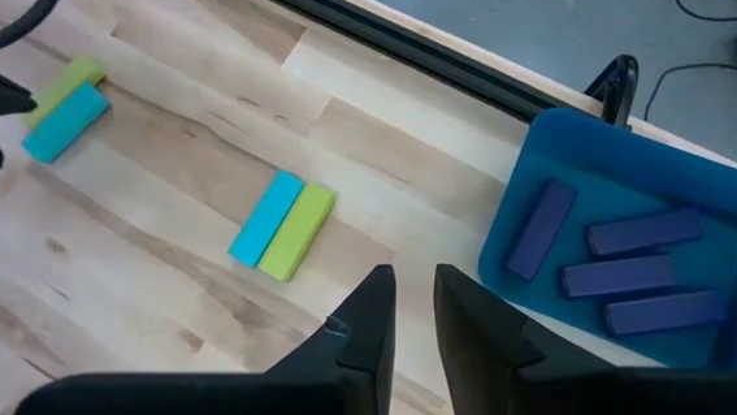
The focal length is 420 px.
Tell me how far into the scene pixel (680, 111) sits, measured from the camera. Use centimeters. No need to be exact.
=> 115 cm
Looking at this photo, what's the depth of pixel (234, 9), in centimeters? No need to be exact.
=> 39 cm
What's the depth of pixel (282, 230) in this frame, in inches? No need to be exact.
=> 13 in
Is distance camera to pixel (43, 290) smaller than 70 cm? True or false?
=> True
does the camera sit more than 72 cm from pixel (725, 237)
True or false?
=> False
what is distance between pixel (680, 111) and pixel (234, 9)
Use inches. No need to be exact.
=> 50 in
